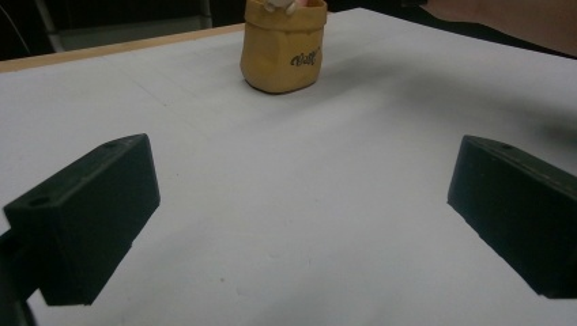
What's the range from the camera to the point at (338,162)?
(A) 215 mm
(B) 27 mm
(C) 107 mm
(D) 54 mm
A

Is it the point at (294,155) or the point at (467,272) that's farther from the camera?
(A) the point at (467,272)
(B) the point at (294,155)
B

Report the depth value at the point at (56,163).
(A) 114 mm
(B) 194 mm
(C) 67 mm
B

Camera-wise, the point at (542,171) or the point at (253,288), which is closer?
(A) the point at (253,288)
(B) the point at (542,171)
B

